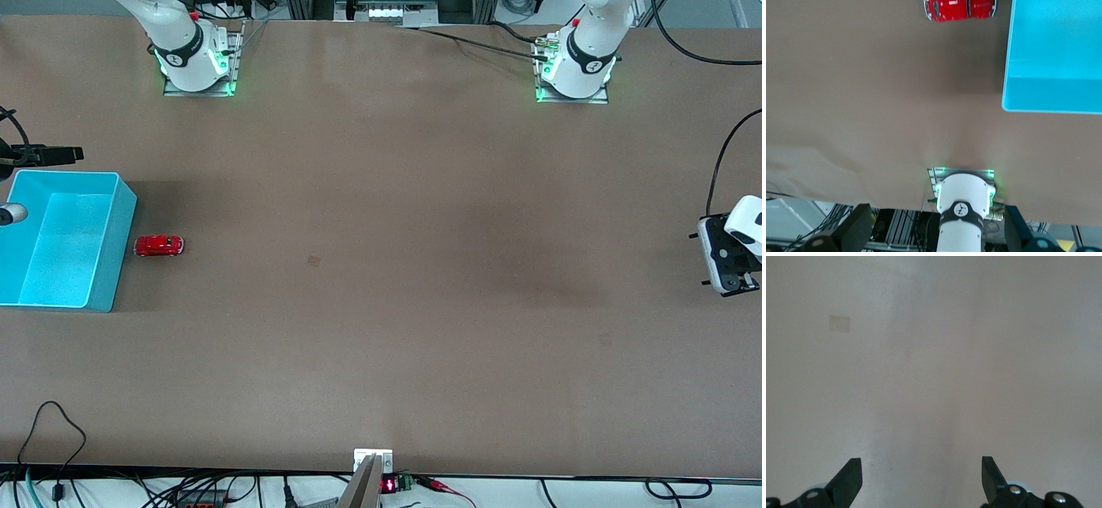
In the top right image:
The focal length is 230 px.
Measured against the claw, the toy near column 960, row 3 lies right.
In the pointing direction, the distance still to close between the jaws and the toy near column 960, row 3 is 21.0 centimeters.
